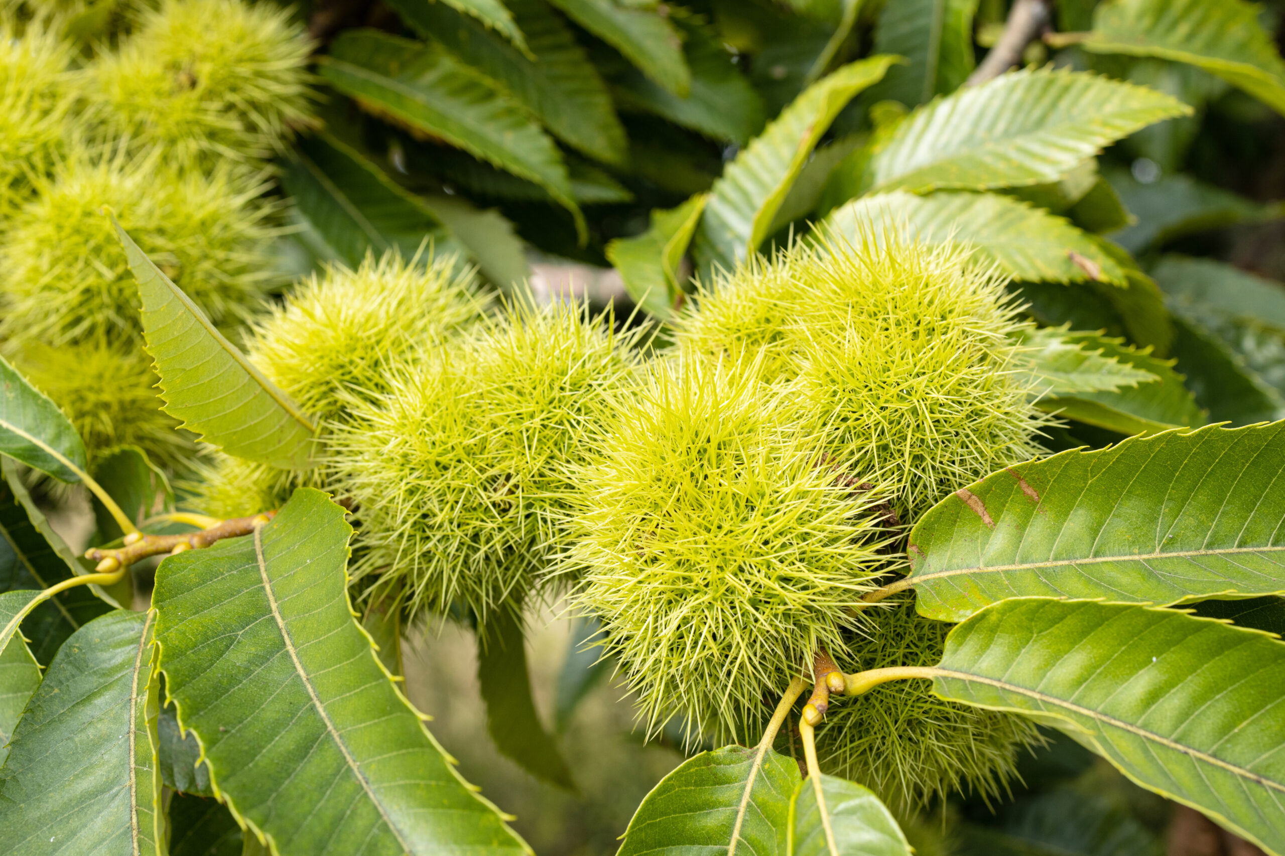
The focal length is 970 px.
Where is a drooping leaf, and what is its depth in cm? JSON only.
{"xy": [1014, 130], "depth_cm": 24.8}
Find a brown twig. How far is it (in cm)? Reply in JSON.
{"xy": [180, 540], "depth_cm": 20.1}
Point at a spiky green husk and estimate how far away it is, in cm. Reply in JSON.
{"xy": [716, 546], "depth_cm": 16.1}
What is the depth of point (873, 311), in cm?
17.7
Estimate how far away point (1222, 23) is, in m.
0.312
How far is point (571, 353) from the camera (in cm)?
19.7
